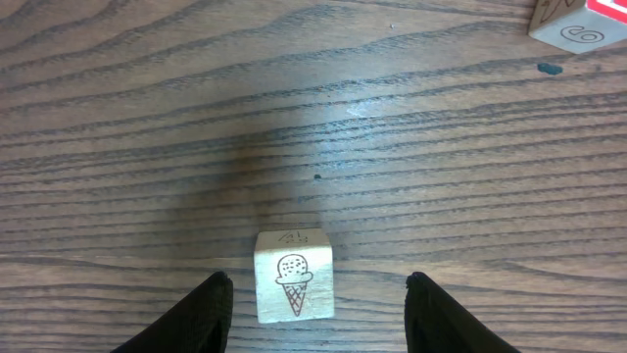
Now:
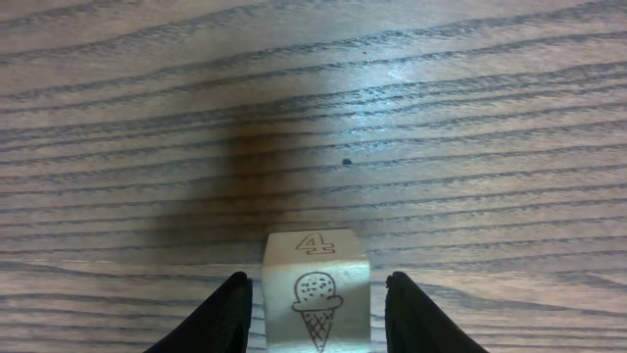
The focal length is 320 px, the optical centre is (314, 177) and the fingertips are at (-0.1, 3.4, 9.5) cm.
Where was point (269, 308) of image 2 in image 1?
[259, 282]
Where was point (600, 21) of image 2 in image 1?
[498, 73]
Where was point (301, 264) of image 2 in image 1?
[282, 248]
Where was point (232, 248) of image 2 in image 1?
[230, 245]
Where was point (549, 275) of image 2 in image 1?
[477, 263]
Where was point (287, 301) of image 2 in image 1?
[272, 276]
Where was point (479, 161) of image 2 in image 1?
[418, 175]
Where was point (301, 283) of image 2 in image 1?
[282, 262]
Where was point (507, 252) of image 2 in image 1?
[444, 245]
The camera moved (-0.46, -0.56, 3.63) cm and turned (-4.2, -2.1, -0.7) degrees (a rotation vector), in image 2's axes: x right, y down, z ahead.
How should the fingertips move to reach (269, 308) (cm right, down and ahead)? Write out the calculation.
In image 1: (259, 282)
Lens distortion: small
Corrected for the turn = (259, 282) rotated by (4.2, 2.1, 0.7) degrees = (271, 255)
Shift in y = 255 - 308 = -53 px
Pixels from centre = 255 - 177 = 78 px
Depth = (focal length * move down - pixels from centre * move ahead) / shift = (320 * (-0.56) - 78 * 3.63) / (-53) = (-179.2 - 283.14) / (-53) = -462.34 / (-53) = 8.7 cm
Right of the camera = (x - centre x) * depth / focal length = (269 - 314) * 8.7 / 320 = -1.2 cm
Down from the camera = (y - centre y) * depth / focal length = (308 - 177) * 8.7 / 320 = 3.6 cm
From the fingertips = (right, down, depth) - fingertips = (-1.2, 3.6, 8.7) - (-0.1, 3.4, 9.5) = (-1.1, 0.2, -0.8) cm
Would closing now pinch that exact spot? yes
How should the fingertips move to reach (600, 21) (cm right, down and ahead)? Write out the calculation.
In image 1: (498, 73)
Lens distortion: small
Corrected for the turn = (498, 73) rotated by (4.2, 2.1, 0.7) degrees = (521, 46)
Shift in x = 521 - 600 = -79 px
Pixels from centre = 521 - 314 = 207 px
Depth = (focal length * move right - pixels from centre * move ahead) / shift = (320 * (-0.46) - 207 * 3.63) / (-79) = (-147.2 - 751.41) / (-79) = -898.61 / (-79) = 11.4 cm
Right of the camera = (x - centre x) * depth / focal length = (600 - 314) * 11.4 / 320 = 10.2 cm
Down from the camera = (y - centre y) * depth / focal length = (21 - 177) * 11.4 / 320 = -5.6 cm
From the fingertips = (right, down, depth) - fingertips = (10.2, -5.6, 11.4) - (-0.1, 3.4, 9.5) = (10.3, -9.0, 1.9) cm
Would closing now pinch that exact spot? no
